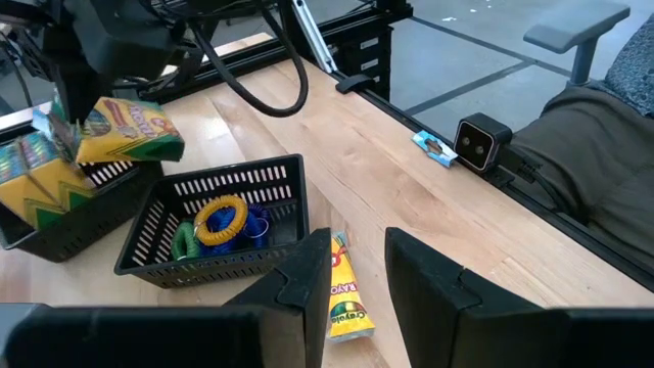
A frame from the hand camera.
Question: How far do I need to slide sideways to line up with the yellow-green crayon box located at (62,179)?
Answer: Left: 10.7 inches

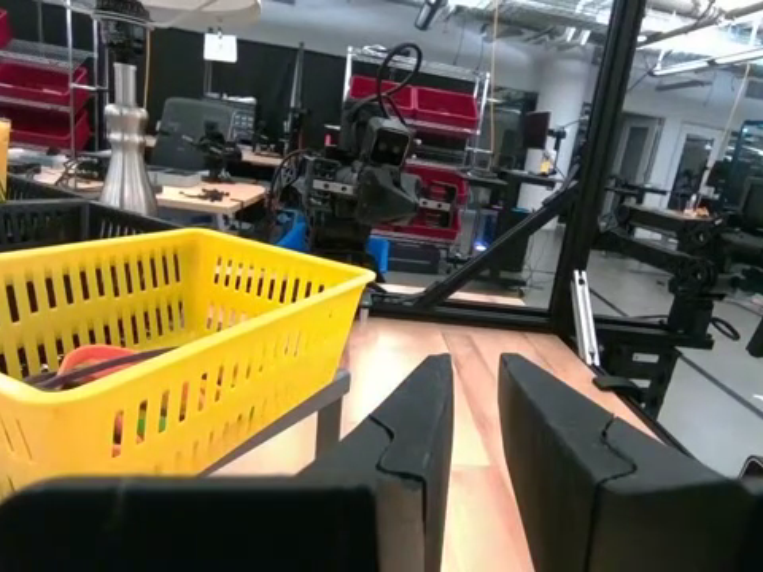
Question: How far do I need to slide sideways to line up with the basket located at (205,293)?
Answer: Left: 5.1 inches

